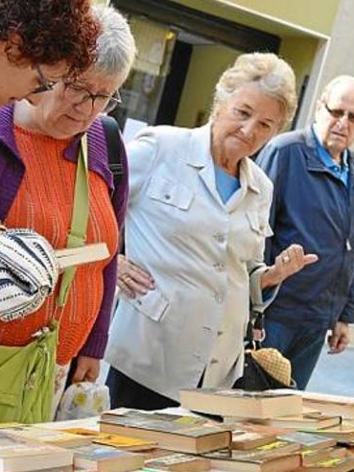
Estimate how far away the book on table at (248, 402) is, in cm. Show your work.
Edge pixels: (180, 403), (302, 403)
Physical size ≈ 26.6 cm
Size in the image = 302 − 180 = 122 px
Focal length ≈ 1060 px
Distance = focal length × physical size ÷ size in the image = 1060 × 26.6 ÷ 122 = 231.1 cm
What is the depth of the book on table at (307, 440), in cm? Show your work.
Edge pixels: (278, 436), (336, 444)
Physical size ≈ 11.3 cm
Size in the image = √((336 − 278)² + (444 − 436)²) = 59 px
Distance = focal length × physical size ÷ size in the image = 1060 × 11.3 ÷ 59 = 203.0 cm
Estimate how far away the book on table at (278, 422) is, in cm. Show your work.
Edge pixels: (225, 422), (342, 422)
Physical size ≈ 25.1 cm
Size in the image = 342 − 225 = 117 px
Distance = focal length × physical size ÷ size in the image = 1060 × 25.1 ÷ 117 = 227.4 cm
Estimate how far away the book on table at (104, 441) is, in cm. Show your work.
Edge pixels: (63, 430), (155, 449)
Physical size ≈ 16.5 cm
Size in the image = √((155 − 63)² + (449 − 430)²) = 94 px
Distance = focal length × physical size ÷ size in the image = 1060 × 16.5 ÷ 94 = 186.1 cm
